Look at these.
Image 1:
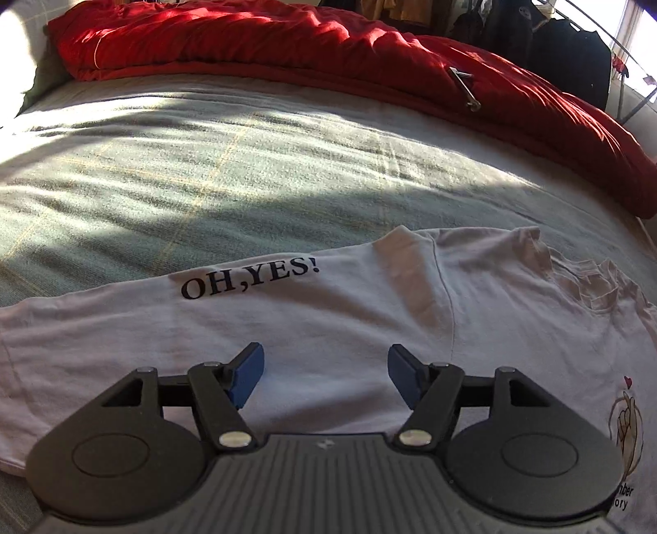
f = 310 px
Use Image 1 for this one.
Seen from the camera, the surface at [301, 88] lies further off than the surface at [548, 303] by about 0.219 metres.
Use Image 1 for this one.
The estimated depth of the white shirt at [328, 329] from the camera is 0.179 metres.
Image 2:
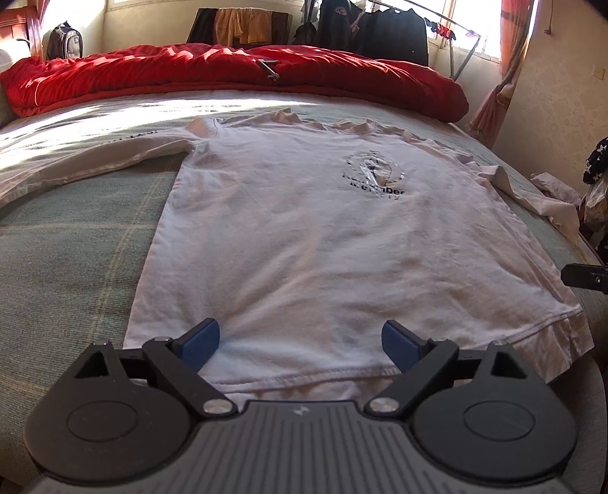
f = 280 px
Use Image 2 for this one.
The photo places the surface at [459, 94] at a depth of 0.813 metres.
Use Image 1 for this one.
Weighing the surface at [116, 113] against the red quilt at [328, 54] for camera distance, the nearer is the surface at [116, 113].
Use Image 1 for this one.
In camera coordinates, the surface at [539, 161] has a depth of 0.464 metres.
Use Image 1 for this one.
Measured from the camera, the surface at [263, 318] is 0.176 metres away.
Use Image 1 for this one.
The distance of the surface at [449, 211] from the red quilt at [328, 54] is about 0.381 metres.
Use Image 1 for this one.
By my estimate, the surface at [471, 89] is 0.461 metres from the camera.
